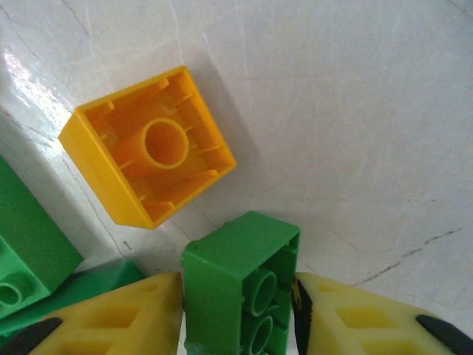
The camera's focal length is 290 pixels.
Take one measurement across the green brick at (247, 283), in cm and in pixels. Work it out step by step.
Actual size ~ 3.3 cm
Opposite edges: (183, 283), (292, 283)
Size in pixels = 292 - 183 = 109 px
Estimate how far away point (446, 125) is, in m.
0.086
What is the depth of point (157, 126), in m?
0.076
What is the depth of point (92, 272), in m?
0.106
